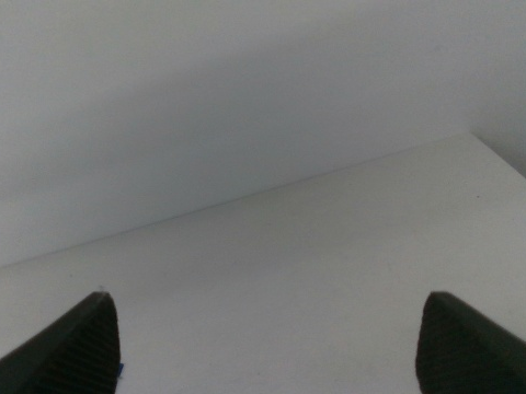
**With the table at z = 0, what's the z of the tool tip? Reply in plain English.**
I'd estimate 19.3 cm.

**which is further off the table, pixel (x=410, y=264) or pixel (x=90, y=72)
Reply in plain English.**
Pixel (x=90, y=72) is higher.

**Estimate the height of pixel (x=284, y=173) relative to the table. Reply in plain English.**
Its height is 1.8 cm.

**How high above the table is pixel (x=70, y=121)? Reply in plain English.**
Its height is 17.1 cm.

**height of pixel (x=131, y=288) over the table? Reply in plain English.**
It's 0.0 cm up.

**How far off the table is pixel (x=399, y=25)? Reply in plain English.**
It's 15.4 cm up.

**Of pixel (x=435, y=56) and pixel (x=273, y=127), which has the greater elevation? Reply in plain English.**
Pixel (x=435, y=56) is higher.

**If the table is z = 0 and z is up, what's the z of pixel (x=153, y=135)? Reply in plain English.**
Its height is 12.2 cm.

